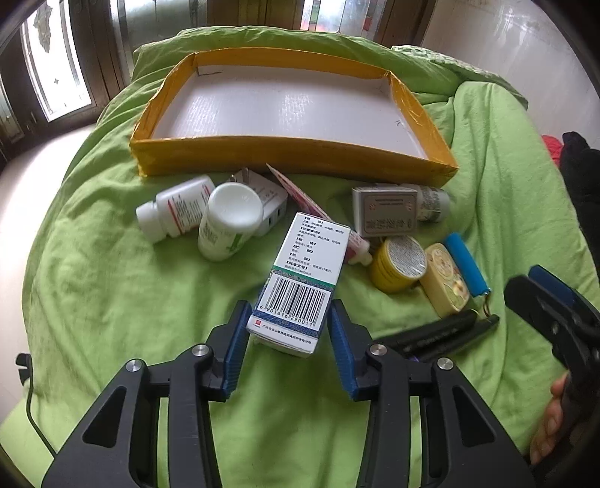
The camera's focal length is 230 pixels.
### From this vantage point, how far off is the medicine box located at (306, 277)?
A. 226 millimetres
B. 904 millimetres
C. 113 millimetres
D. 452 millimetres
C. 113 millimetres

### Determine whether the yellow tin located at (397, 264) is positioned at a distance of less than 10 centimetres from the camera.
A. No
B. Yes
A. No

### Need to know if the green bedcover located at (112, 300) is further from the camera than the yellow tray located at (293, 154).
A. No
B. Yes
A. No

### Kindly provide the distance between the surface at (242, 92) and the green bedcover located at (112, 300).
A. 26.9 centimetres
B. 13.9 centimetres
A. 26.9 centimetres

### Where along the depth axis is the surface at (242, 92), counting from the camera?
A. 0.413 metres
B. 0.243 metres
B. 0.243 metres

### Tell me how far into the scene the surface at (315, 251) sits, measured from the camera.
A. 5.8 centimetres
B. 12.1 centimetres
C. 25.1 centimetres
B. 12.1 centimetres

